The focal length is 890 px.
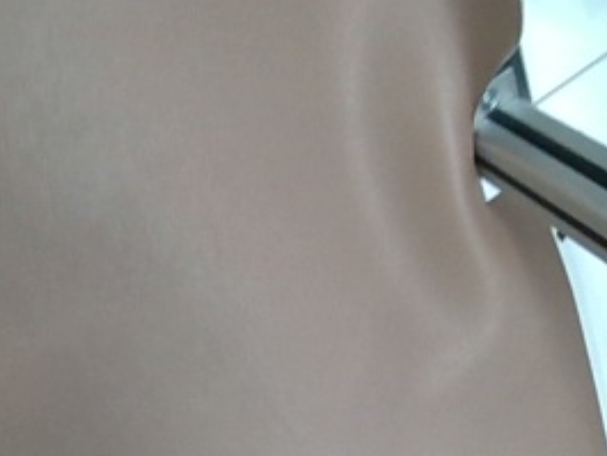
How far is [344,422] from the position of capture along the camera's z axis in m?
0.63

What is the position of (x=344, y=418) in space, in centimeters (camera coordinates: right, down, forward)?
(2.9, 13.5, 62.4)

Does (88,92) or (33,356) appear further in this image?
(33,356)

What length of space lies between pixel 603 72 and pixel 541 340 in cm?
20.4

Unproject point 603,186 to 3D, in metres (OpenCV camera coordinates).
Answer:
(0.153, -0.020, 0.479)

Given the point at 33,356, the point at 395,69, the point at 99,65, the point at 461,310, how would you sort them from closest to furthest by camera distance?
the point at 99,65 < the point at 33,356 < the point at 395,69 < the point at 461,310

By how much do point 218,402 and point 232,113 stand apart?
0.19 metres

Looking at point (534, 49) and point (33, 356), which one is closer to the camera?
point (33, 356)

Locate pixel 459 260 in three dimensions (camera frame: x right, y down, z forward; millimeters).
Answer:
(102, 23, 602)

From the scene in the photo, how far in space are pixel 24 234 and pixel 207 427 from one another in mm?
192

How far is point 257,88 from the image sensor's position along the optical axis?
47.7 centimetres

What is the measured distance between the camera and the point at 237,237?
0.51 meters

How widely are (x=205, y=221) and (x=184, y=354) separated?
3.44 inches

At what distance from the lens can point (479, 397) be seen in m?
0.69

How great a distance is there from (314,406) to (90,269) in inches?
8.11

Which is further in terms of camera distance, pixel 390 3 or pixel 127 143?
pixel 390 3

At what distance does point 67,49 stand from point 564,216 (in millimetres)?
276

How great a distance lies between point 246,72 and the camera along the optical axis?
0.47m

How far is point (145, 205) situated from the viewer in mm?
474

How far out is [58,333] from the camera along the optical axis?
1.580 feet

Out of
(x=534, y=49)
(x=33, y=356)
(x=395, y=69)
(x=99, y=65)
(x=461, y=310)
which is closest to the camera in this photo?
(x=99, y=65)

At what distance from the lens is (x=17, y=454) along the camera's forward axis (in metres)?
0.50

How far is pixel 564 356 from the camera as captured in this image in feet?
2.35
